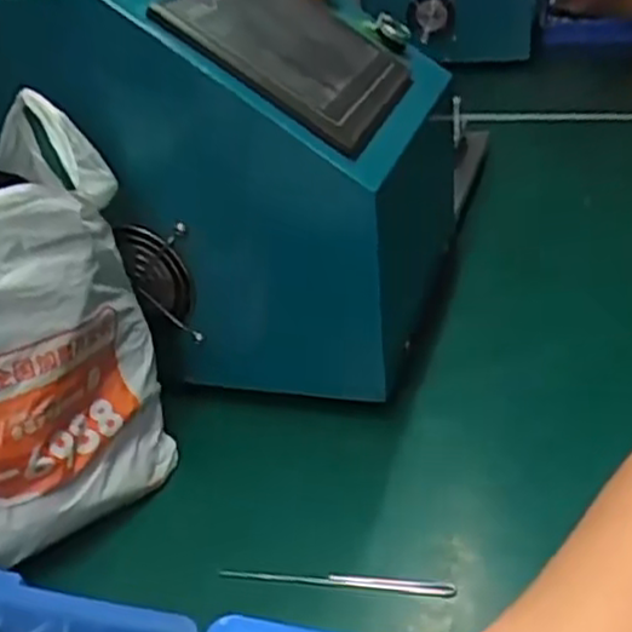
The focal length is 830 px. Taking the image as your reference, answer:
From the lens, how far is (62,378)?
17.48 inches

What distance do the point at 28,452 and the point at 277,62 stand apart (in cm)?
28.5

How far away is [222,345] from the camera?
60.0cm

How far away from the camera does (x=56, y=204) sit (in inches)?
17.13

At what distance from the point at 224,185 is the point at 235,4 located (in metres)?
0.12

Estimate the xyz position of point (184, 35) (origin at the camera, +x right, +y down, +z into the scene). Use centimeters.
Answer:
(-7.8, -16.6, 49.3)

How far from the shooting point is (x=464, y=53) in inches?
61.12

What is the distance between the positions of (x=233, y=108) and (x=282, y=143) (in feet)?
0.12

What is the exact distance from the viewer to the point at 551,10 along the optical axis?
5.381 feet

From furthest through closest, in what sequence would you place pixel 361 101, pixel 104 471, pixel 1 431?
pixel 361 101, pixel 104 471, pixel 1 431

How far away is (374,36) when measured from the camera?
67.6 centimetres

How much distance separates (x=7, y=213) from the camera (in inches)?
16.35

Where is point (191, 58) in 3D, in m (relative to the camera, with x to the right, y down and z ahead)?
(-0.073, -0.151, 0.488)

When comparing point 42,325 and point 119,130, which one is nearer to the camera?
point 42,325

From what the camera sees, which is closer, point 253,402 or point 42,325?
point 42,325

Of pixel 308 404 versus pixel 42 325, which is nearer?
pixel 42 325

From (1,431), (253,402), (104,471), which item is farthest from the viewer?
(253,402)

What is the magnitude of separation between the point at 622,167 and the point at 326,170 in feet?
2.32

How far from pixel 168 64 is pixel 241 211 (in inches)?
5.71

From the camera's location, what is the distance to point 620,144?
1111 millimetres

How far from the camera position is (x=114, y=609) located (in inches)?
14.77

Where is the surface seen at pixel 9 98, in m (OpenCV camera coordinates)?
(-0.199, -0.141, 0.537)

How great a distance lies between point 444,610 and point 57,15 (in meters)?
0.40
